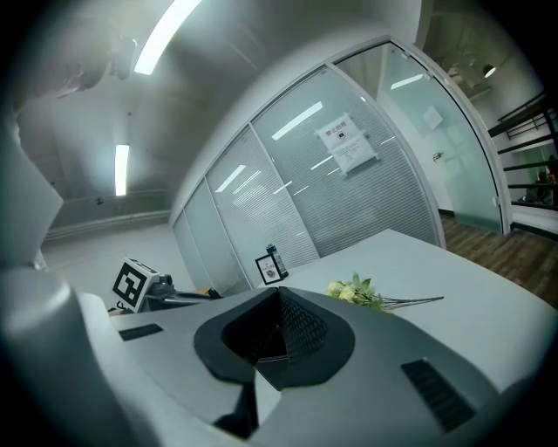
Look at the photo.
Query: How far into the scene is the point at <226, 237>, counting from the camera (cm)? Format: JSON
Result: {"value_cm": 187.4}
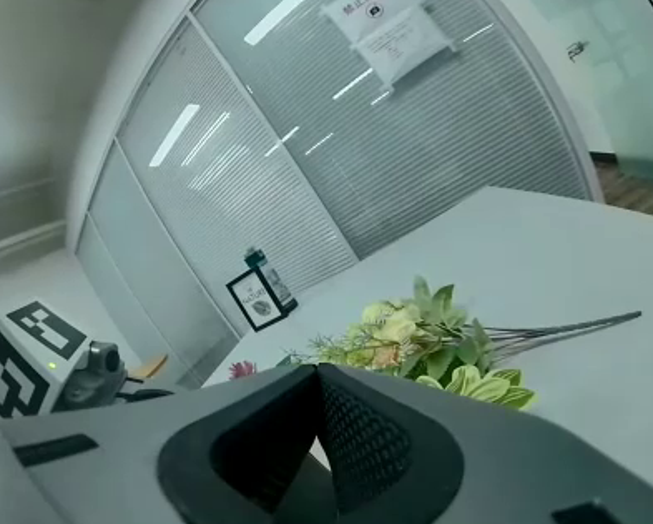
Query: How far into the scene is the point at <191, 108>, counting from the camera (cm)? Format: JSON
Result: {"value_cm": 119.0}
